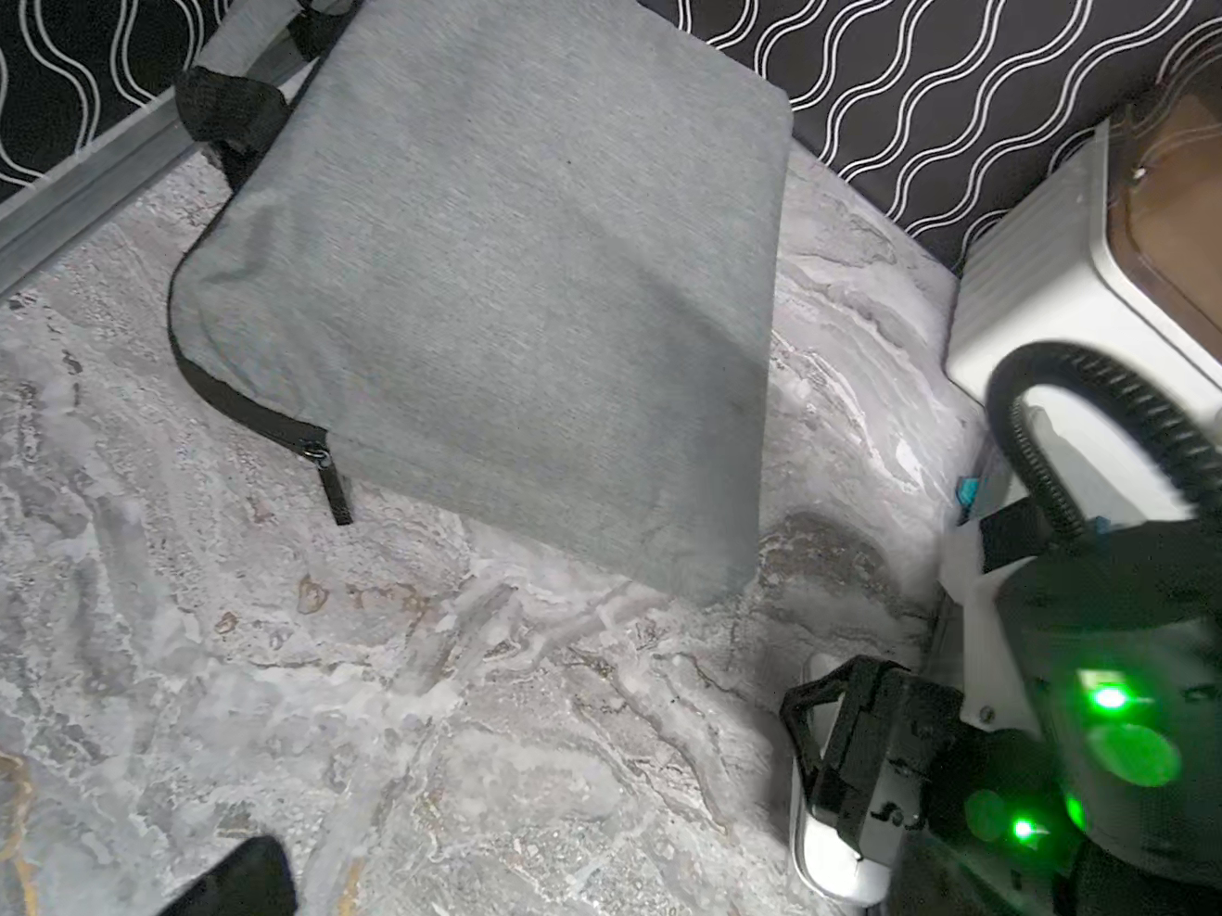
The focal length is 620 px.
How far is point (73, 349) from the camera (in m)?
0.277
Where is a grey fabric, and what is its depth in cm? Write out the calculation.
Location: (479, 280)
Endpoints: (269, 154), (768, 338)
Size in pixels = sqrt((768 - 269)^2 + (338 - 154)^2) = 532 px
True size: about 28.6 cm
Depth = focal length * true size / size in pixels = 620 * 28.6 / 532 = 33.3 cm
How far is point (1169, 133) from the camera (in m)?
0.405
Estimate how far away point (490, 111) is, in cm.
34.4
